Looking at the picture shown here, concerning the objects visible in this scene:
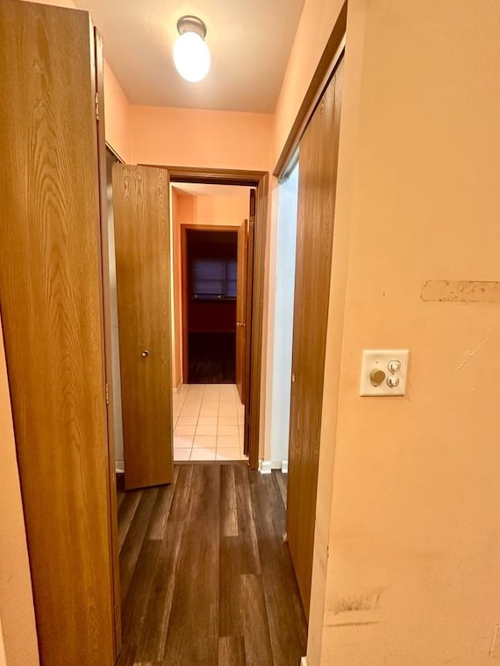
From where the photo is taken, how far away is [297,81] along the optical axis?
1.50 meters

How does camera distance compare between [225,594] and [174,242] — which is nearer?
[225,594]

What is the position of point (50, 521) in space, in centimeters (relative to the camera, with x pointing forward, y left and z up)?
(107, 68, -64)

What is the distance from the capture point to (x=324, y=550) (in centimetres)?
98

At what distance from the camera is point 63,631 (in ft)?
3.72

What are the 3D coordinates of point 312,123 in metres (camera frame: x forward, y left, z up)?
(1.37, -0.27, 0.90)

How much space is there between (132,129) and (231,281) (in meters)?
5.70

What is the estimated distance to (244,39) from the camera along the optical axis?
160 centimetres

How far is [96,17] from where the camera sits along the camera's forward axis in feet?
4.86

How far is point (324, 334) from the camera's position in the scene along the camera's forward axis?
1.16 m

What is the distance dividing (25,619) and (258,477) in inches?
65.2

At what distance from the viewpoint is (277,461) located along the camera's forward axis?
101 inches

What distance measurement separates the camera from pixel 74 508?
1.08 metres

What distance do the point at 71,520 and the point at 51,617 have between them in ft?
1.24

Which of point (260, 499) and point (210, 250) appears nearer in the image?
point (260, 499)

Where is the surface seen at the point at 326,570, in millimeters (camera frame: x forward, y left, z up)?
(960, -230, -715)

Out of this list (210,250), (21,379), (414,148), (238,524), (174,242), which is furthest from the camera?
(210,250)

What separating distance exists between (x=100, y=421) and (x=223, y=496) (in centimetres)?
148

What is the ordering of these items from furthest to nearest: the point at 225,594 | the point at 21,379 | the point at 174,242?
the point at 174,242
the point at 225,594
the point at 21,379

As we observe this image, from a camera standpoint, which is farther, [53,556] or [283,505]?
[283,505]

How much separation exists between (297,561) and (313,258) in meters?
1.43

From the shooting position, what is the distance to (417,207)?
798 millimetres

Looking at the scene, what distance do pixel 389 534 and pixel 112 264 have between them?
6.94 feet
